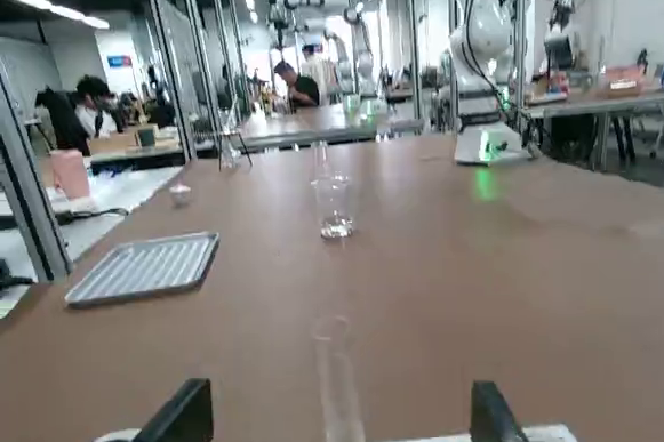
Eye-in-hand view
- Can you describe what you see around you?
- I'm looking across a brown tabletop with a ridged grey tray on the left, a clear cup near the middle and a clear tube-like object closer to me. A white robot arm with a green light stands at the far right of the table. Behind it is a busy workspace with metal frames, more robot arms, desks and a few people.
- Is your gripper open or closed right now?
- My gripper is open, with its two fingers spread apart.
- from the fingertips, is the test tube at (335, 362) under 0.053 m away
- Yes.
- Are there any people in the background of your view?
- Yes, there are people in the background.
